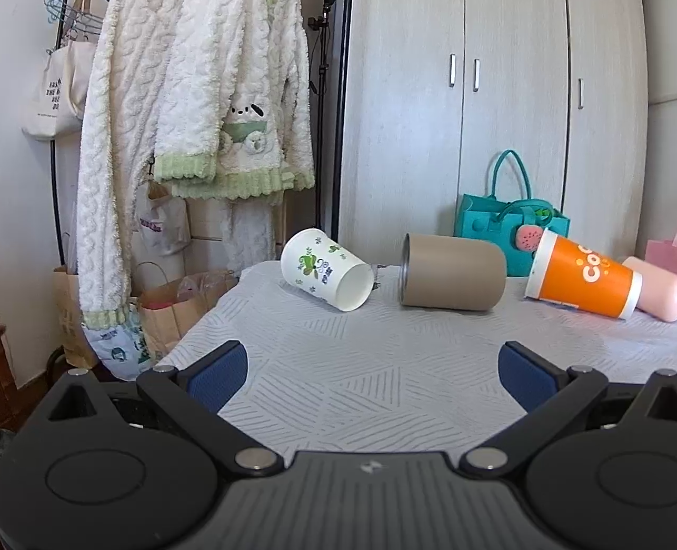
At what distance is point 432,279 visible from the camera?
372mm

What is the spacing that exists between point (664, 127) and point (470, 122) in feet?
2.33

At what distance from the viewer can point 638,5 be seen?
816 mm

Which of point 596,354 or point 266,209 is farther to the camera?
point 266,209

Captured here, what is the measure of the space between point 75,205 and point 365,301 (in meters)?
1.19

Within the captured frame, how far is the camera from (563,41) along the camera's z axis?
90.5 centimetres

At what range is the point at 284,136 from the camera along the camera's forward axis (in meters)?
1.01

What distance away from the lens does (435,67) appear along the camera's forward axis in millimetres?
972

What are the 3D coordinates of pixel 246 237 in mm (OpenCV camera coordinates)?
(-267, -106, 1109)

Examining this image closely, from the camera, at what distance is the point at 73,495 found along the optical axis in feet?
0.14

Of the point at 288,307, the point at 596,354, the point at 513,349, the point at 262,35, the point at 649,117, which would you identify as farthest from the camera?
the point at 649,117

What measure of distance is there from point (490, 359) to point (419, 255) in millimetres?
122

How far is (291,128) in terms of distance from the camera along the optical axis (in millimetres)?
985

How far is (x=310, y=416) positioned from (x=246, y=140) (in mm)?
658

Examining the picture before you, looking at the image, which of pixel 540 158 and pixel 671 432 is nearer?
pixel 671 432

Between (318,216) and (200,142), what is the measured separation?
57.1cm

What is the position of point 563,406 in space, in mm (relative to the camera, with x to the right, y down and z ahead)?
(49, 30, 74)

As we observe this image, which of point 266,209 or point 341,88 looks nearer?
point 341,88

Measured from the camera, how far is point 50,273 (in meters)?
1.12

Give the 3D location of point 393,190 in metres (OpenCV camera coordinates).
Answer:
(0.154, -0.239, 1.083)

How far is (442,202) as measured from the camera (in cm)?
108.3

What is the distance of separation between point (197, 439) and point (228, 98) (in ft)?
2.41

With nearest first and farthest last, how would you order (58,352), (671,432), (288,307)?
(671,432)
(288,307)
(58,352)
